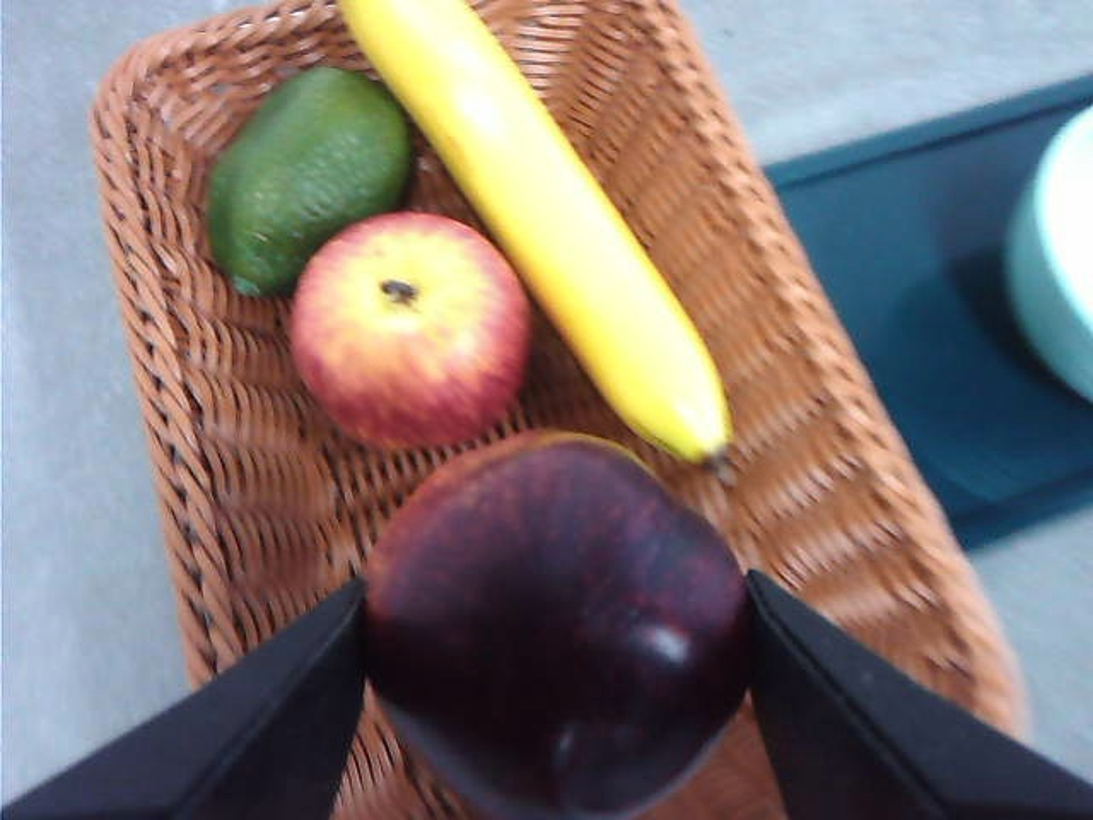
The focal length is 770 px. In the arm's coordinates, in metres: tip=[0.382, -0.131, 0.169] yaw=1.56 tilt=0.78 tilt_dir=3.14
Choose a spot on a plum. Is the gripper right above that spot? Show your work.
Plum: pixel (557, 634)
Where the gripper would land: (565, 597)
Gap right in the image ≈ -0.001 m
Gap up in the image ≈ -0.009 m
Image right, in the arm's axes = (cos(yaw), sin(yaw)) = (cos(1.56), sin(1.56)) = (0.011, 1.000)
Image up, in the arm's axes = (-sin(yaw), cos(yaw)) = (-1.000, 0.011)
Move = gap right × image right + gap up × image up = -0.001 × (0.011, 1.000) + (-0.009) × (-1.000, 0.011) = (0.009, -0.001) m
New position = tip + move = (0.382, -0.131) + (0.009, -0.001) = (0.391, -0.132) m
Length of the move = √(0.009² + (-0.001)²) = 0.009 m
Lined up (within 0.02 m)? 0.009 < 0.02, so yes
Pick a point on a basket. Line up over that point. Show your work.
Basket: pixel (854, 496)
Where the gripper would land: (565, 597)
Gap right in the image ≈ 0.083 m
Gap up in the image ≈ 0.046 m
Image right, in the arm's axes = (cos(yaw), sin(yaw)) = (cos(1.56), sin(1.56)) = (0.011, 1.000)
Image up, in the arm's axes = (-sin(yaw), cos(yaw)) = (-1.000, 0.011)
Move = gap right × image right + gap up × image up = 0.083 × (0.011, 1.000) + 0.046 × (-1.000, 0.011) = (-0.045, 0.084) m
New position = tip + move = (0.382, -0.131) + (-0.045, 0.084) = (0.337, -0.047) m
Length of the move = √((-0.045)² + 0.084²) = 0.095 m
Already lined up (within 0.02 m)? 0.095 ≥ 0.02, so no
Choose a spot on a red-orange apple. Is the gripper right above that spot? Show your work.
Red-orange apple: pixel (412, 323)
Where the gripper would land: (565, 597)
Gap right in the image ≈ -0.041 m
Gap up in the image ≈ 0.086 m
Image right, in the arm's axes = (cos(yaw), sin(yaw)) = (cos(1.56), sin(1.56)) = (0.011, 1.000)
Image up, in the arm's axes = (-sin(yaw), cos(yaw)) = (-1.000, 0.011)
Move = gap right × image right + gap up × image up = -0.041 × (0.011, 1.000) + 0.086 × (-1.000, 0.011) = (-0.086, -0.040) m
New position = tip + move = (0.382, -0.131) + (-0.086, -0.040) = (0.296, -0.171) m
Length of the move = √((-0.086)² + (-0.040)²) = 0.095 m
Lined up (within 0.02 m)? 0.095 ≥ 0.02, so no
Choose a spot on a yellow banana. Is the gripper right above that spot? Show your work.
Yellow banana: pixel (547, 224)
Where the gripper would land: (565, 597)
Gap right in the image ≈ -0.005 m
Gap up in the image ≈ 0.134 m
Image right, in the arm's axes = (cos(yaw), sin(yaw)) = (cos(1.56), sin(1.56)) = (0.011, 1.000)
Image up, in the arm's axes = (-sin(yaw), cos(yaw)) = (-1.000, 0.011)
Move = gap right × image right + gap up × image up = -0.005 × (0.011, 1.000) + 0.134 × (-1.000, 0.011) = (-0.134, -0.004) m
New position = tip + move = (0.382, -0.131) + (-0.134, -0.004) = (0.248, -0.135) m
Length of the move = √((-0.134)² + (-0.004)²) = 0.134 m
Lined up (within 0.02 m)? 0.134 ≥ 0.02, so no
